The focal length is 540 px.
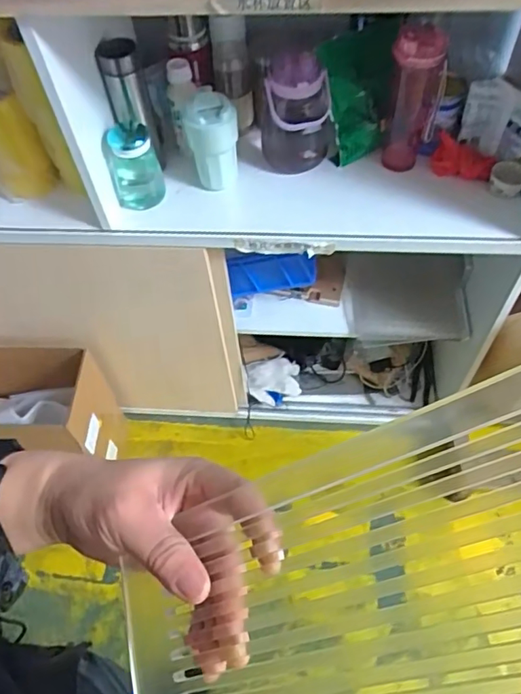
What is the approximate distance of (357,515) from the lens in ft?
4.48

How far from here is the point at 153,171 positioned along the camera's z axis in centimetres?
92.3

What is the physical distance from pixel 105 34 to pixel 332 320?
2.278ft

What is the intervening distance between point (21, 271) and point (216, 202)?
43.3 cm

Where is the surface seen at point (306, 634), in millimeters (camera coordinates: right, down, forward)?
(115, 709, 1324)

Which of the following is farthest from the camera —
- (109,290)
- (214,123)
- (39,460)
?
(109,290)

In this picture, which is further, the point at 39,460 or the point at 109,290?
the point at 109,290

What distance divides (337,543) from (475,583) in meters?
0.33

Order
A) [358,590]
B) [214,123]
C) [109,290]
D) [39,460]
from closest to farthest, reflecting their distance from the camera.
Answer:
1. [39,460]
2. [214,123]
3. [109,290]
4. [358,590]

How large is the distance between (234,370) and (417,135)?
65.2 centimetres

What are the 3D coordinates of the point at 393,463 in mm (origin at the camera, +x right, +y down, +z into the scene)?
(331, 289, 1330)

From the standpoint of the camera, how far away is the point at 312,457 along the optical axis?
4.600 feet

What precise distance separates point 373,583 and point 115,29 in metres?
1.26

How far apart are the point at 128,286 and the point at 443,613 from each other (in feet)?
3.28

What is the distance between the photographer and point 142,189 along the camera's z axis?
95.0 centimetres

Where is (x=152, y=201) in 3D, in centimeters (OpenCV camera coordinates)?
(-19.0, -25.8, 95.0)

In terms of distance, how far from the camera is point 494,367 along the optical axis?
1.22 meters

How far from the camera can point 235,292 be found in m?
1.14

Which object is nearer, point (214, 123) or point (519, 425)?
point (214, 123)

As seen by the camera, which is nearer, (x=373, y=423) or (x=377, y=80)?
(x=377, y=80)

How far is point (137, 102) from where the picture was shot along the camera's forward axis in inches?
33.55

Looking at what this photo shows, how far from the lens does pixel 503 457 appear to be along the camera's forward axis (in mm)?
1217

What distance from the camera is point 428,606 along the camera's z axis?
1.23m
